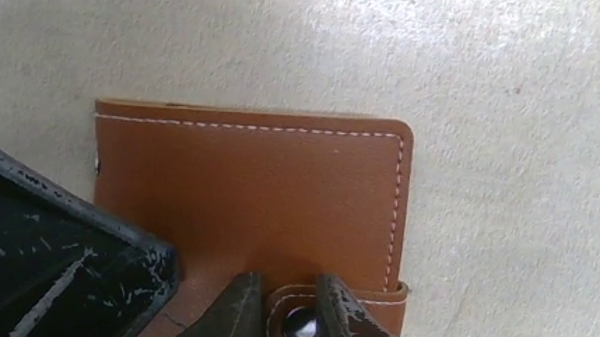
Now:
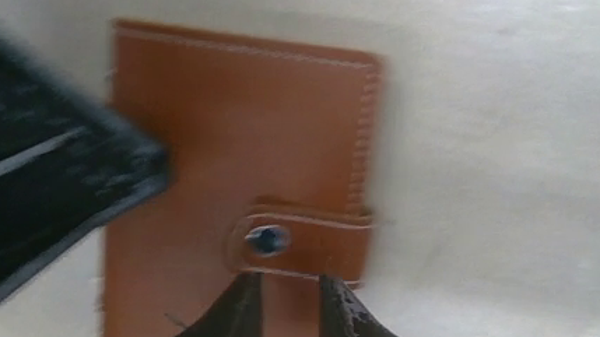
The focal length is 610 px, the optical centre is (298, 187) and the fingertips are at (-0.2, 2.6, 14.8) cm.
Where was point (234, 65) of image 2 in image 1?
[244, 145]
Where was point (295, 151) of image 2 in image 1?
[326, 233]
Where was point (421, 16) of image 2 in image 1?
[434, 79]
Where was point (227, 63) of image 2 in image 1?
[236, 143]
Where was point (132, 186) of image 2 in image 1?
[149, 298]
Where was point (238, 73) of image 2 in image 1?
[250, 153]
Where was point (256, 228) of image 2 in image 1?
[286, 312]
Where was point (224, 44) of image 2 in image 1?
[230, 122]
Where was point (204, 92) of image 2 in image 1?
[213, 178]
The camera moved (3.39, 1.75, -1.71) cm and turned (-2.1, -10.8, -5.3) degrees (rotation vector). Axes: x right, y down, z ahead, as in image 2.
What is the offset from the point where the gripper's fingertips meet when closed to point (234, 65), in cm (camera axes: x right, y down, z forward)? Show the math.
Match in image 1: (244, 145)
Lens distortion: small
Corrected for the turn = (244, 145) rotated by (2.1, 10.8, 5.3) degrees = (364, 123)
Disparity in x = 364 - 234 = 130 px
Pixels from centre = 364 - 298 = 66 px
Depth = (focal length * move right - pixels from centre * move ahead) / disparity = (610 * 3.39 - 66 * (-1.71)) / 130 = (2067.9 - (-112.86)) / 130 = 2180.76 / 130 = 16.8 cm
Right of the camera = (x - centre x) * depth / focal length = (234 - 298) * 16.8 / 610 = -1.8 cm
Down from the camera = (y - centre y) * depth / focal length = (65 - 187) * 16.8 / 610 = -3.4 cm
Offset = (right, down, depth) - fingertips = (-1.8, -3.4, 16.8) - (-0.2, 2.6, 14.8) = (-1.6, -6.0, 2.0) cm
If I closed now, would that point be between the fingertips? no
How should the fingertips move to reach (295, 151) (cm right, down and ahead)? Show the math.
Match in image 1: (326, 233)
Lens distortion: small
Corrected for the turn = (326, 233) rotated by (2.1, 10.8, 5.3) degrees = (440, 219)
Disparity in x = 440 - 295 = 145 px
Pixels from centre = 440 - 298 = 142 px
Depth = (focal length * move right - pixels from centre * move ahead) / disparity = (610 * 3.39 - 142 * (-1.71)) / 145 = (2067.9 - (-242.82)) / 145 = 2310.72 / 145 = 15.9 cm
Right of the camera = (x - centre x) * depth / focal length = (295 - 298) * 15.9 / 610 = -0.1 cm
Down from the camera = (y - centre y) * depth / focal length = (151 - 187) * 15.9 / 610 = -0.9 cm
Offset = (right, down, depth) - fingertips = (-0.1, -0.9, 15.9) - (-0.2, 2.6, 14.8) = (0.1, -3.5, 1.1) cm
If I closed now, would that point be between the fingertips? no
